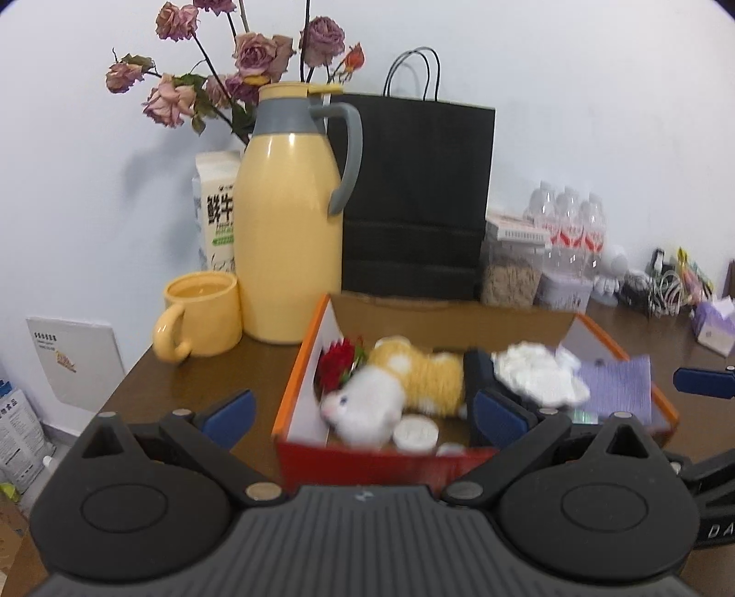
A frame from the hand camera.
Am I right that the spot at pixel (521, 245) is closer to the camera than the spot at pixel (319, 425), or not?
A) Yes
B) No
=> B
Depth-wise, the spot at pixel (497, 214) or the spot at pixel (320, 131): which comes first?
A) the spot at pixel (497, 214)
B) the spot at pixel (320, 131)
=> B
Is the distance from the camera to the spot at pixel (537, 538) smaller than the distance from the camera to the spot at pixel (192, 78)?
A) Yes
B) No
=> A
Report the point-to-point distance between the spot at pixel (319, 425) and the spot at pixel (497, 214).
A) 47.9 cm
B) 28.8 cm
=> A
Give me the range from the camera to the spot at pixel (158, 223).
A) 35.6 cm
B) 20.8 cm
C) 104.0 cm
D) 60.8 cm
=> D
